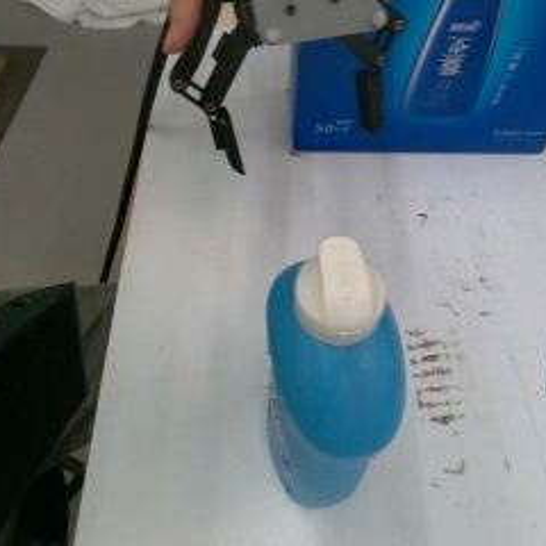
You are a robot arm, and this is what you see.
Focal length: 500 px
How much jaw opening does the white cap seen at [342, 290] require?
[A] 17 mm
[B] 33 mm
[B] 33 mm
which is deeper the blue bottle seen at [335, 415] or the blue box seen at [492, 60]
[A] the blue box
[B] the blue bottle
[A] the blue box
